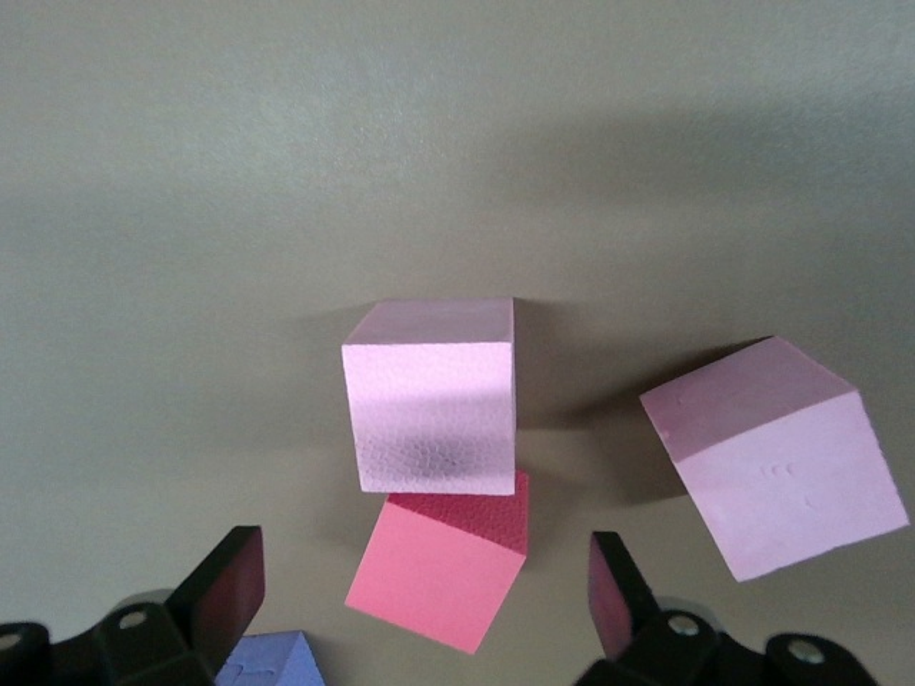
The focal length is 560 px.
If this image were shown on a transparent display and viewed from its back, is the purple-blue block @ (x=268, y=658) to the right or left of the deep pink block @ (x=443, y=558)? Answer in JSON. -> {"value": "right"}
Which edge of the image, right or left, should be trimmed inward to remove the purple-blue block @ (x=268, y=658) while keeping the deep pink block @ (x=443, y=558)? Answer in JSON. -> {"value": "left"}
